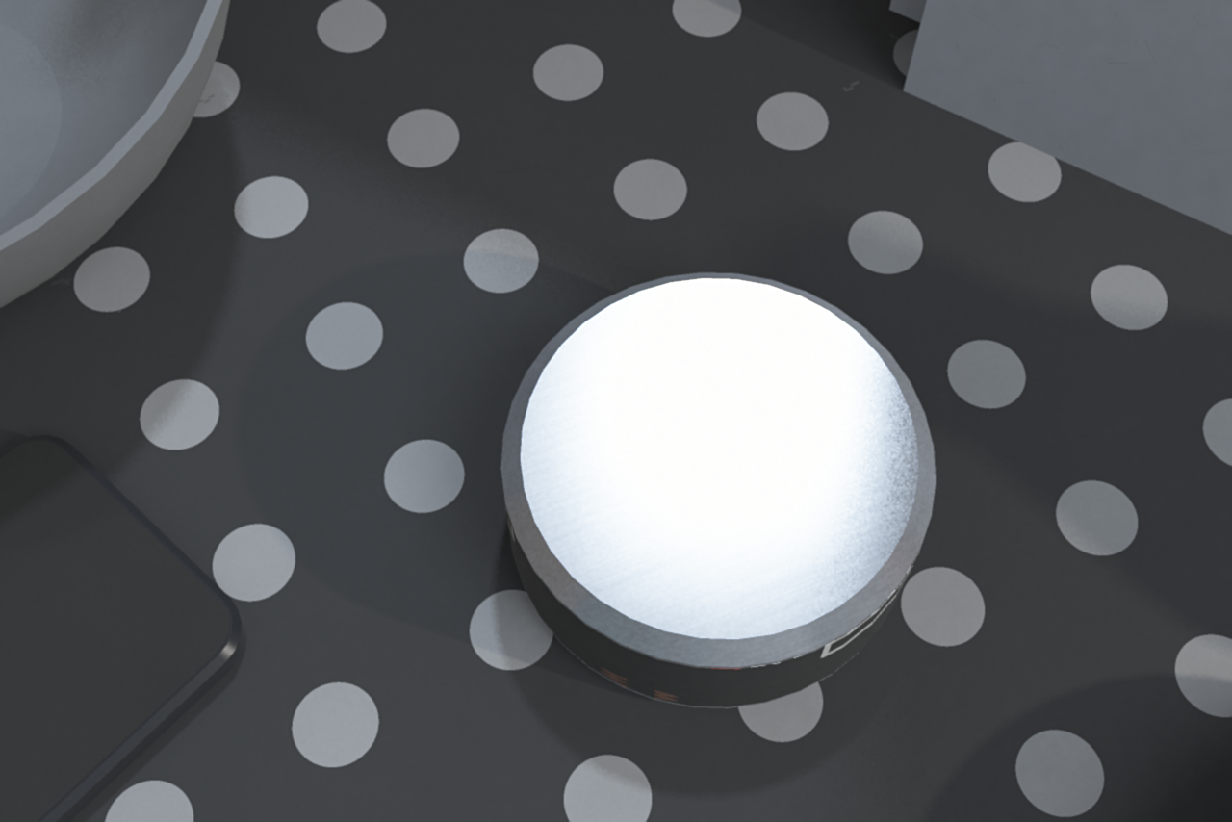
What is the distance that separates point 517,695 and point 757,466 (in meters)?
0.068

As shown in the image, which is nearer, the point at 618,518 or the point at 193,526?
the point at 618,518

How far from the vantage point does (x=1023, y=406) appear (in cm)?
34.9

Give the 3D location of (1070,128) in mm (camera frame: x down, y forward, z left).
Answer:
(-66, 369, -106)

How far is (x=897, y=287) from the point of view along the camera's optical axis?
1.192ft

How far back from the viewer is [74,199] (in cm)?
29.8

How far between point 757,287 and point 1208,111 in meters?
0.109

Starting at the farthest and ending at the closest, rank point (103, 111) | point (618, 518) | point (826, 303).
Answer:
point (103, 111), point (826, 303), point (618, 518)

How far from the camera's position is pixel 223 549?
0.334 meters

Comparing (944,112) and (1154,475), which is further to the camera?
(944,112)

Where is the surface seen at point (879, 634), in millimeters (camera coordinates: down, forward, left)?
(46, 326, -54)

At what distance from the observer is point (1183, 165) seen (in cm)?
36.0

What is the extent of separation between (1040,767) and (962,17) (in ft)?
0.545

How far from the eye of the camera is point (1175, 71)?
13.31 inches

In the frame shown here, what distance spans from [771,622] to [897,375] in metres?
0.059

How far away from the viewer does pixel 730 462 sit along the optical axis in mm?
305

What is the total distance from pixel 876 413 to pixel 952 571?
0.045 meters

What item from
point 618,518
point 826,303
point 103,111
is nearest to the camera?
point 618,518

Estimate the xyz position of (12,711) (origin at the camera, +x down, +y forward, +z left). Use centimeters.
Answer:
(5.9, 31.0, 11.8)

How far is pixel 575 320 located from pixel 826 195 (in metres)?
0.084

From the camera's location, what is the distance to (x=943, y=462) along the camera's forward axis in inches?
13.52

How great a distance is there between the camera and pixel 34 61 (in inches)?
15.25
